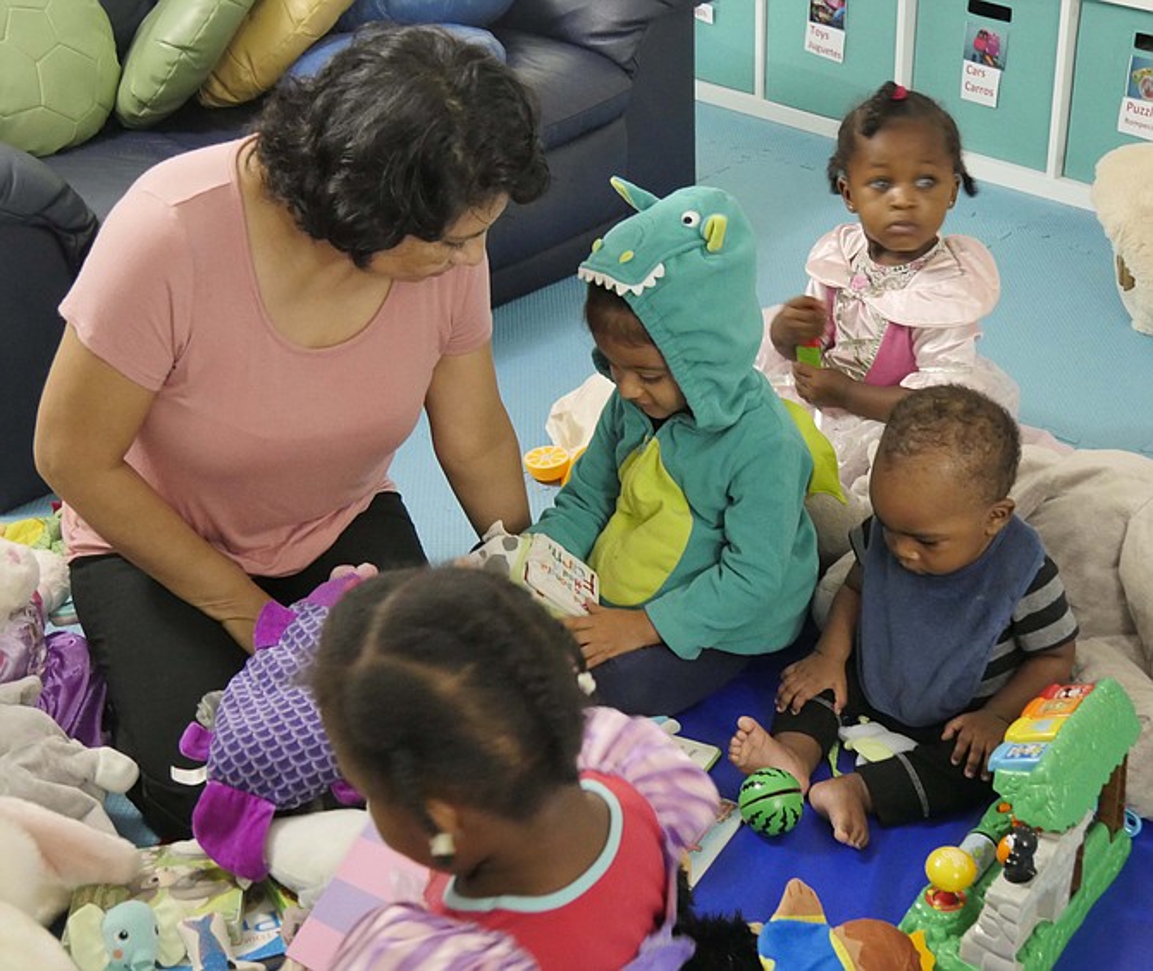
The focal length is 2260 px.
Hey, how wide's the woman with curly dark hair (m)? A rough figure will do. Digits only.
0.5
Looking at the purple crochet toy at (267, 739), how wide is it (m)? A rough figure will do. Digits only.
0.2
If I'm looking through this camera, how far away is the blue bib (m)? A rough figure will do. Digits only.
2.4
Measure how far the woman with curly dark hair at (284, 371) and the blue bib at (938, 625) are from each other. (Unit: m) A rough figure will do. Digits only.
0.7
